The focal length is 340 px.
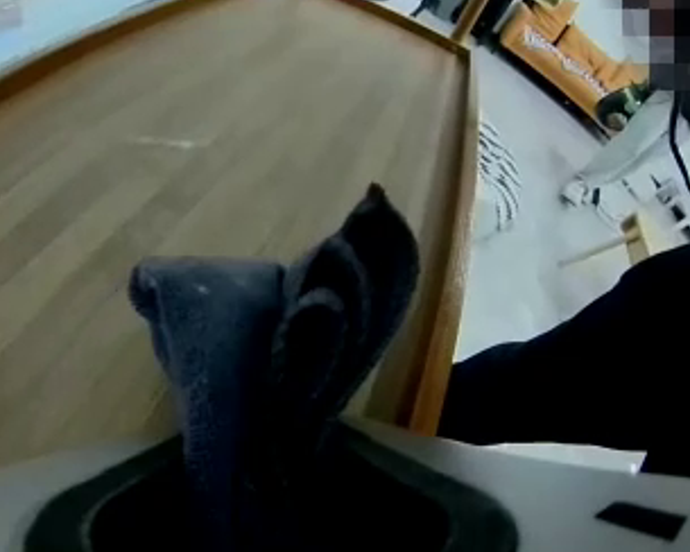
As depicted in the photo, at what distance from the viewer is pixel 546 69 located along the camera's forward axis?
2.885m

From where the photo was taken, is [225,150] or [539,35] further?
[539,35]

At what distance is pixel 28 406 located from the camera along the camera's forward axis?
0.087m

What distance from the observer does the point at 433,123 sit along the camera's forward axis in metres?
0.285

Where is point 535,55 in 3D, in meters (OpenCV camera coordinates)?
(1.921, -2.031, 2.835)

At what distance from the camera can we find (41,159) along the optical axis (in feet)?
0.413

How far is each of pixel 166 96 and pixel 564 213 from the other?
89.96 inches

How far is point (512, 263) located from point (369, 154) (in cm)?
147.4

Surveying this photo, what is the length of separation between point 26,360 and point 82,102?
0.158 meters

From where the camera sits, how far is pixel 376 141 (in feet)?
0.792

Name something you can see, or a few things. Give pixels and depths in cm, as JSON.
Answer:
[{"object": "dark grey bunched cloth", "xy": [283, 333], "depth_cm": 8.6}]

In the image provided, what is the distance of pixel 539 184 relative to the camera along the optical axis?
1970 mm

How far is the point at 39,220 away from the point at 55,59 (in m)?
0.135

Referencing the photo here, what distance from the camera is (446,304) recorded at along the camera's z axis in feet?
0.566

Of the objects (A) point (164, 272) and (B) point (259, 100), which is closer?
(A) point (164, 272)

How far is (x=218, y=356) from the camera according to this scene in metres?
0.083

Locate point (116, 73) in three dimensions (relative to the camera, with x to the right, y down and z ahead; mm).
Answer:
(-149, -139, 174)

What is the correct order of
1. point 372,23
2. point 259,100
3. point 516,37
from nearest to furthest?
point 259,100, point 372,23, point 516,37
